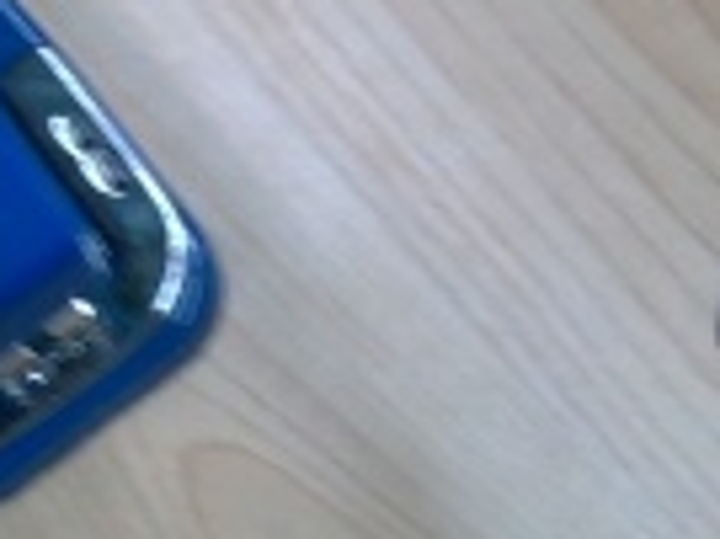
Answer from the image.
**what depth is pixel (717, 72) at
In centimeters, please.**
19.9 centimeters.

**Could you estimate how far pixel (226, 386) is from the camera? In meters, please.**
0.177 meters.

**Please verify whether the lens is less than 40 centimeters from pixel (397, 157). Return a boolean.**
True

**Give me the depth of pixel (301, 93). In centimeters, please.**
19.1 centimeters.

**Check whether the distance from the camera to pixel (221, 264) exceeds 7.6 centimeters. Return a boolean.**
True

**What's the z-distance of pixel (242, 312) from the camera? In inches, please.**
7.1 inches.

